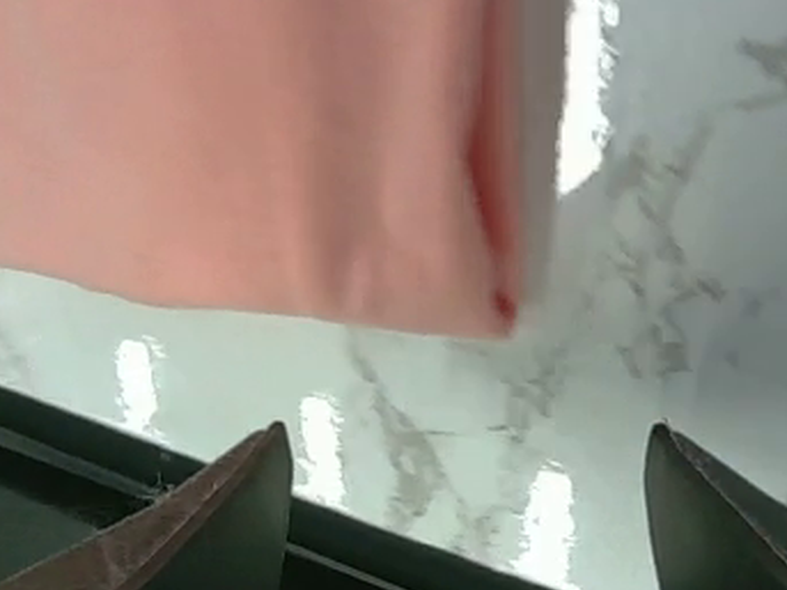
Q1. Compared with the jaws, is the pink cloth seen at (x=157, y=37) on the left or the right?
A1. left

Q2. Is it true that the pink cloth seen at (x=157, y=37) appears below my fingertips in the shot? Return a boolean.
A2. false

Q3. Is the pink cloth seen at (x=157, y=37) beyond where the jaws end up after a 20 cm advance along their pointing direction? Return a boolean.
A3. false

